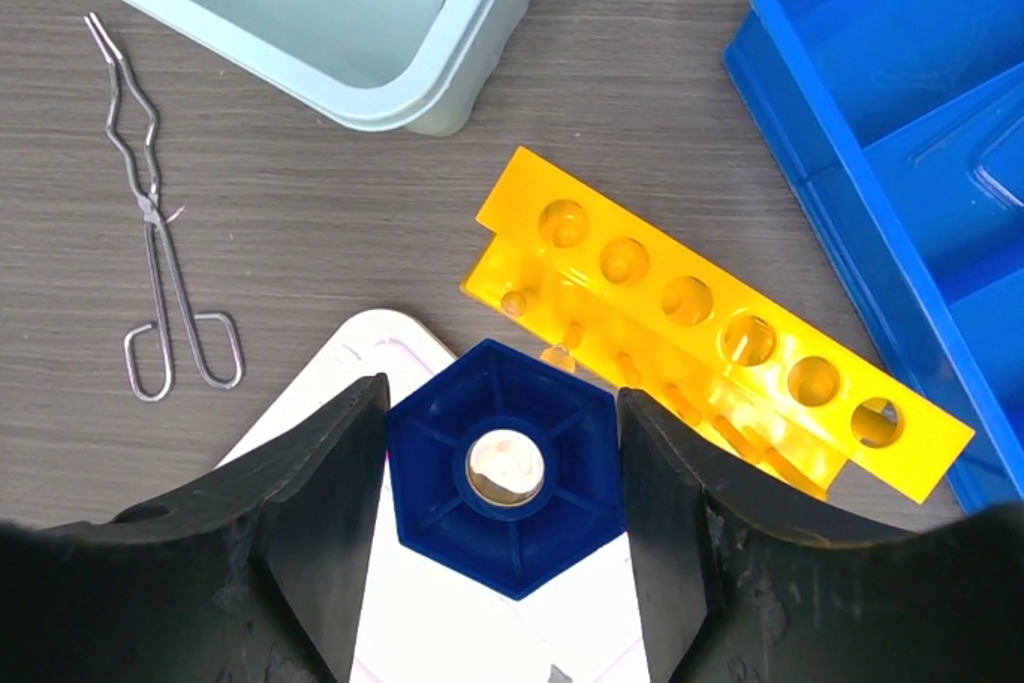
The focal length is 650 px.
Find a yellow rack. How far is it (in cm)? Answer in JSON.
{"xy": [714, 340], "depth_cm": 28.0}
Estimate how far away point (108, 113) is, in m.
0.403
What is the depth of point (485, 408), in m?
0.145
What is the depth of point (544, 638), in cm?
38.5
